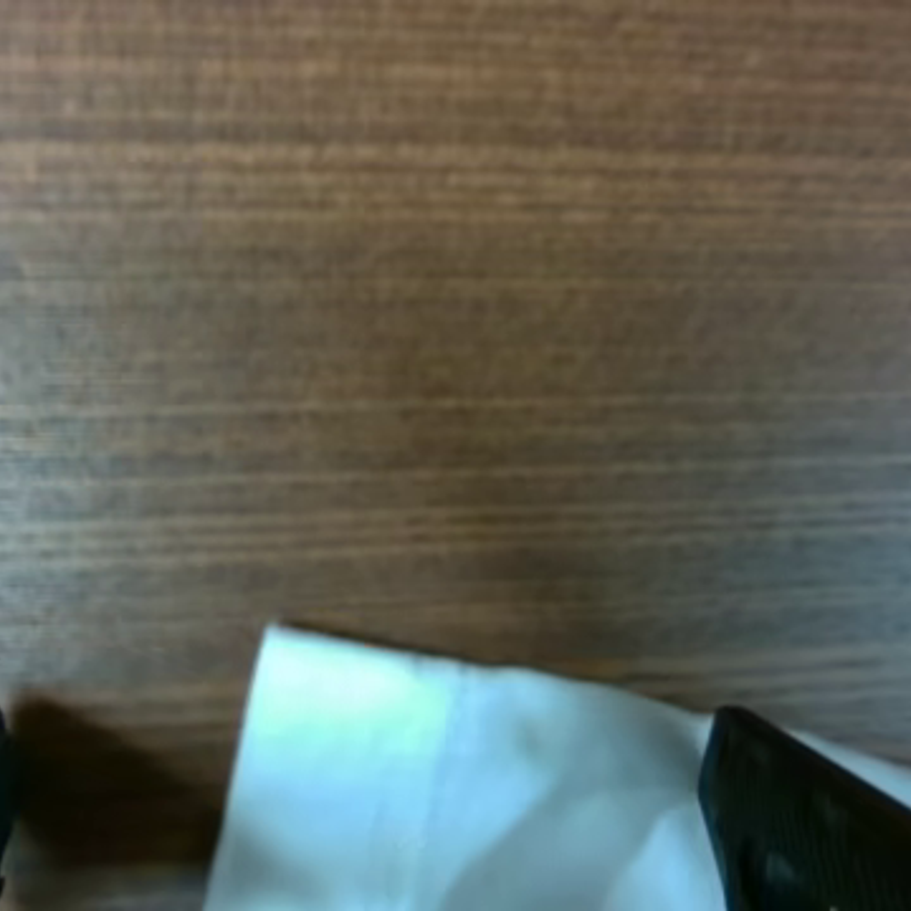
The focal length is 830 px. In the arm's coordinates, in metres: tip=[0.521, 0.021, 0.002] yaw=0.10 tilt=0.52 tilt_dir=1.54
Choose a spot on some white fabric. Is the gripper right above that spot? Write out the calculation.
White fabric: at (456, 785)
Where the gripper would land: (352, 725)
Error right in the picture ≈ 0.013 m
Error up in the picture ≈ -0.008 m
Picture right, in the arm's axes = (cos(yaw), sin(yaw)) = (cos(0.10), sin(0.10)) = (0.995, 0.100)
Picture up, in the arm's axes = (-sin(yaw), cos(yaw)) = (-0.100, 0.995)
Move = error right · picture right + error up · picture up = 0.013 · (0.995, 0.100) + (-0.008) · (-0.100, 0.995) = (0.014, -0.007) m
Goal = tip + move = (0.521, 0.021) + (0.014, -0.007) = (0.535, 0.014) m
Distance to move = √(0.014² + (-0.007)²) = 0.016 m
Lined up (within 0.02 m)? 0.016 < 0.02, so yes
